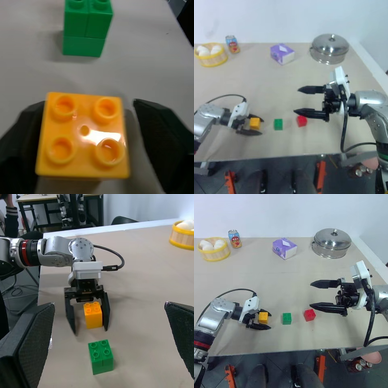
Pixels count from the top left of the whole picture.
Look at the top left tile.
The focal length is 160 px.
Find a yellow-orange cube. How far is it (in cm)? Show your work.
Location: (83, 135)
Edge pixels: (40, 133), (126, 139)
Apparent span = sqrt((126 - 40)**2 + (139 - 133)**2) = 86 px
Real span ~ 3.7 cm
Depth = focal length * real span / apparent span = 160 * 3.7 / 86 = 6.9 cm
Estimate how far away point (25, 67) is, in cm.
11.0
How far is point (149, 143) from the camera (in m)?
0.08
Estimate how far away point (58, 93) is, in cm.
7.6
